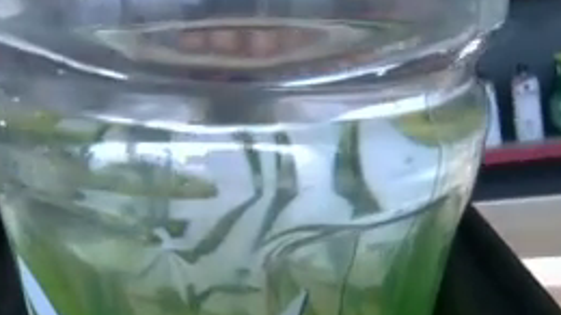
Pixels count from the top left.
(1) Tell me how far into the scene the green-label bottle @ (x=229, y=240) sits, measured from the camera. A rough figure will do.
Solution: 0.08 metres
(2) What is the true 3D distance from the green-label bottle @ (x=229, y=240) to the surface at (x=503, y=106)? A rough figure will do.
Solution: 1.83 metres
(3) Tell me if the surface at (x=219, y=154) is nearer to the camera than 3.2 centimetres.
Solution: no
